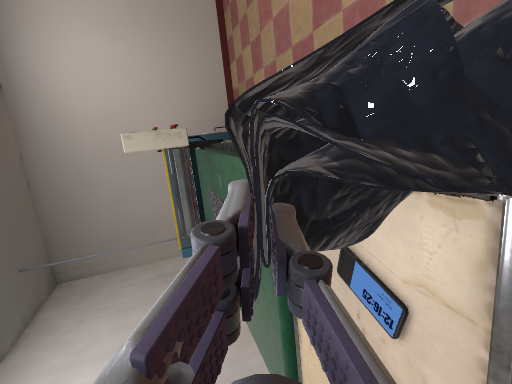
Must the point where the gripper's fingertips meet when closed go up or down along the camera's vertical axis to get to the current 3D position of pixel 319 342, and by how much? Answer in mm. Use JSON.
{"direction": "down", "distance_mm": 22}

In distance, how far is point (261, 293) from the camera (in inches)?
44.98

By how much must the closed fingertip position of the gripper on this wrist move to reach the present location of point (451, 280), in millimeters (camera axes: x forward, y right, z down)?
(211, 240, 90)

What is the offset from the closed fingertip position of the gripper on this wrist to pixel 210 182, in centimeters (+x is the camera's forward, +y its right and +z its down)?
(188.0, -33.6, -9.0)

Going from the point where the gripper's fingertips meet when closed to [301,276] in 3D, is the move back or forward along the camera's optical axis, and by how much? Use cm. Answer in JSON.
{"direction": "back", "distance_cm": 4.2}

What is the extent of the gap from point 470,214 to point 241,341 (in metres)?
2.383

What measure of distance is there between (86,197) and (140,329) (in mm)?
4168

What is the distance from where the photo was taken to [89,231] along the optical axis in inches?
144.85

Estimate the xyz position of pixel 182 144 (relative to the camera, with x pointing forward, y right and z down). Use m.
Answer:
(1.671, -0.446, -0.288)

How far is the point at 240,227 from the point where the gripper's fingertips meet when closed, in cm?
3.8

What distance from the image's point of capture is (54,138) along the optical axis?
337.7cm

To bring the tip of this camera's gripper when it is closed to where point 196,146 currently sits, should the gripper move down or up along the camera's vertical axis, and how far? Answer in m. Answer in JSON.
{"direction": "up", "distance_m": 0.314}

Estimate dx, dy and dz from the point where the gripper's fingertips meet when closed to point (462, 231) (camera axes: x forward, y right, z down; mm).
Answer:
(187, 236, 25)

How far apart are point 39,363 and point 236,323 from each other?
3.175 meters

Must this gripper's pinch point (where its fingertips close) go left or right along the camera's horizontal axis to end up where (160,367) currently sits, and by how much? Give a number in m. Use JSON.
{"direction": "left", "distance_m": 0.022}

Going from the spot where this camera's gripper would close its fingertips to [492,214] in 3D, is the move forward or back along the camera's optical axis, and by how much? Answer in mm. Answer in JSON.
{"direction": "forward", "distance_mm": 154}

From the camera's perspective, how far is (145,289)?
10.819ft

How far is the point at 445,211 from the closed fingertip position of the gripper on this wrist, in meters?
0.305

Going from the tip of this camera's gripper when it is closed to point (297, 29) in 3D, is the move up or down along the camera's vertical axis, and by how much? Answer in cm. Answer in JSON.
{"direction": "up", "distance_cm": 122.6}

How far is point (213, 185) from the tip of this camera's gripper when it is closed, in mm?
1792
